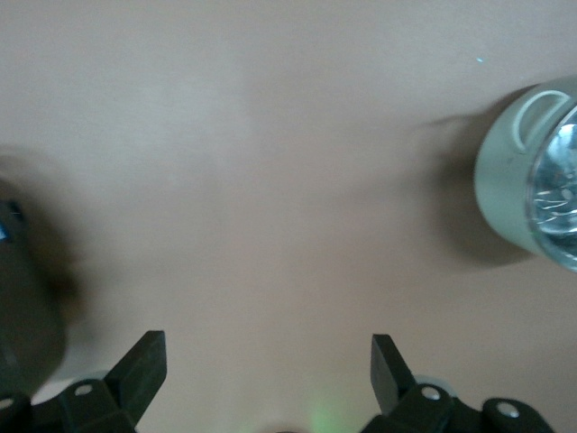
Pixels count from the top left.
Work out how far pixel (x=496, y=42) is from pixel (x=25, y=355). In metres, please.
approx 0.772 m

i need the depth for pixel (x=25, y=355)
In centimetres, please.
About 46.9 cm from the camera.

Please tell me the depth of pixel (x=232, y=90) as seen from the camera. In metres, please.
Approximately 0.491 m.

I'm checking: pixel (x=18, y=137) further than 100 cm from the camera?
no

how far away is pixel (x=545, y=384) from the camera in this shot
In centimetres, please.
I'd estimate 63.5 cm.

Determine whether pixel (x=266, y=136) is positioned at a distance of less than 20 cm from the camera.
no

